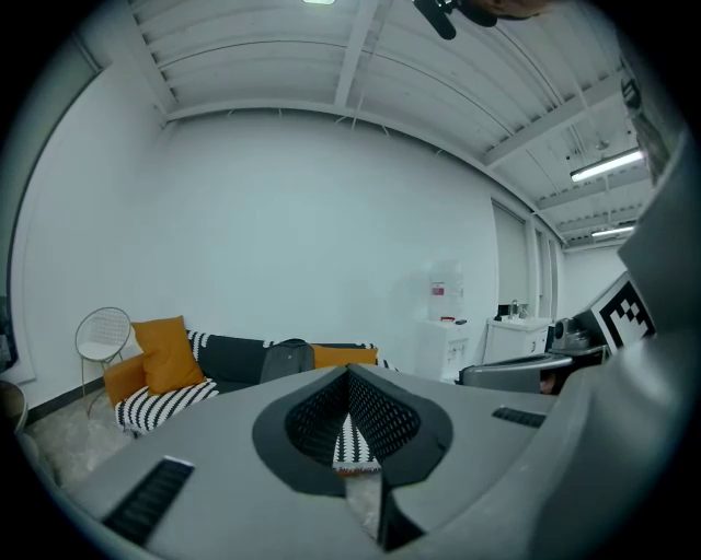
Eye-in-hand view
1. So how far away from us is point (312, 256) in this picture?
Around 118.8 cm.
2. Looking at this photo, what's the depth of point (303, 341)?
I'd say 100.4 cm.
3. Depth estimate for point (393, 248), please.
Looks like 135.7 cm.
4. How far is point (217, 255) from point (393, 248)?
Estimated: 138.2 cm.
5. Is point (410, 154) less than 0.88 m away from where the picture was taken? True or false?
False.
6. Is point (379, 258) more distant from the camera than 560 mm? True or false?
True.
